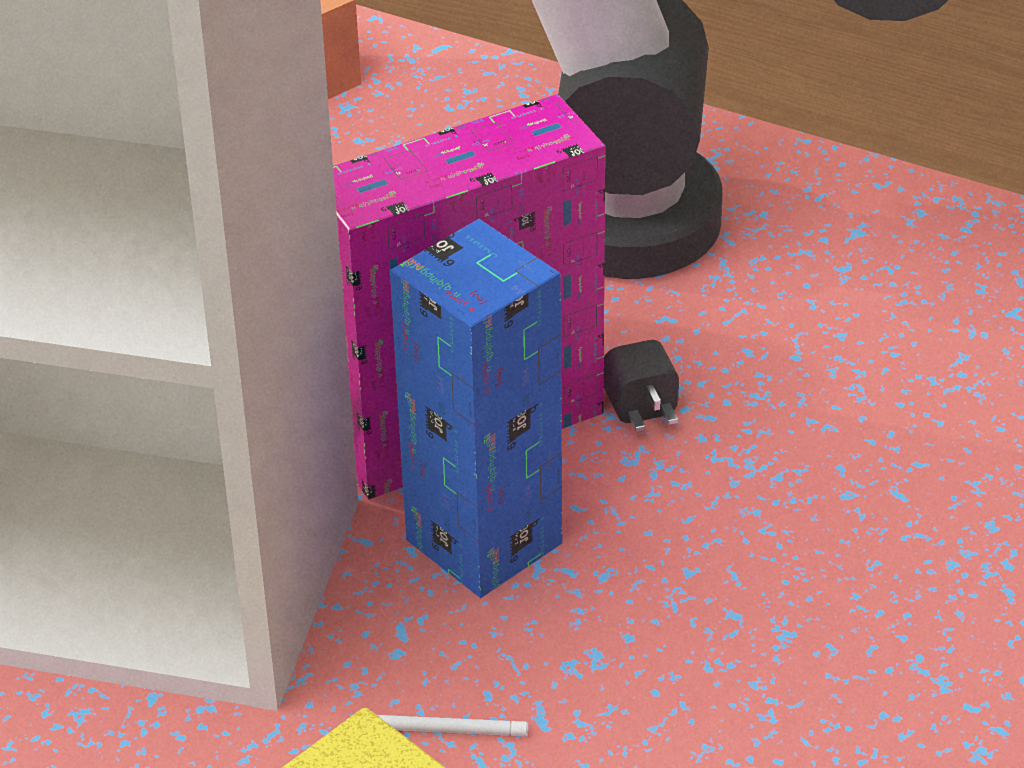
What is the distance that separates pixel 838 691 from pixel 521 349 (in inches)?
10.74

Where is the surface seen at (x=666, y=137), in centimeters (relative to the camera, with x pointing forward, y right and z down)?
(178.6, 10.1, -16.2)

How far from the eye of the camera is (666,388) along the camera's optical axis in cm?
173.8

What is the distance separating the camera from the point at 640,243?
1837 mm

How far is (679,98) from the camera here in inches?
69.45

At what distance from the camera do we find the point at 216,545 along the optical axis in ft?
5.424

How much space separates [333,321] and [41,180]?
0.609 ft

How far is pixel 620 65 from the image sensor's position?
176.8cm

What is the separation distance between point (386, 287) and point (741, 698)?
317 millimetres

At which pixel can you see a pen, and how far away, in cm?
(457, 725), 155.3 cm

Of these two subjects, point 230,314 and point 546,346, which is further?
point 546,346

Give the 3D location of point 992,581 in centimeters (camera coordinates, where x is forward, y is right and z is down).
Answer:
(164.1, 29.0, 11.9)

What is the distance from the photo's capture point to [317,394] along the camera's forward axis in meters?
1.563

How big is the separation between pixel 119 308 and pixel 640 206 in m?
0.511

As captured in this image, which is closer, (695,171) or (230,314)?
(230,314)

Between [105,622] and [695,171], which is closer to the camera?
[105,622]

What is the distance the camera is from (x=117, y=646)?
1592mm

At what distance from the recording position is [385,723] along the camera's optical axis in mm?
1511
